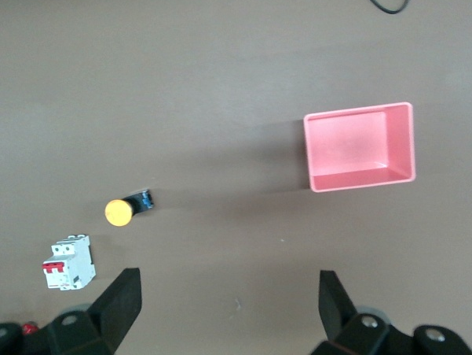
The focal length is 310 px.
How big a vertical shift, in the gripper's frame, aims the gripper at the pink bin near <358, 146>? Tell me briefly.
About 0.055 meters up.

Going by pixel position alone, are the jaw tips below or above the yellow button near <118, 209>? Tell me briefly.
The jaw tips appear below the yellow button near <118, 209> in the 2D image.

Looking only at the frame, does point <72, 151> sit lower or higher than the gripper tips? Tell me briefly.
Point <72, 151> is higher in the frame.

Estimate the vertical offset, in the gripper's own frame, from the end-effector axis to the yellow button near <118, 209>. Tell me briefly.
It's 0.031 meters down.

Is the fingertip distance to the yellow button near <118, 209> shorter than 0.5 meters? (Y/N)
Y

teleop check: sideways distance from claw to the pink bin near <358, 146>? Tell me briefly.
Looks like 0.181 meters right.

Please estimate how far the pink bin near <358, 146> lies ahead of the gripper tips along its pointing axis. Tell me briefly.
It's 0.326 meters.

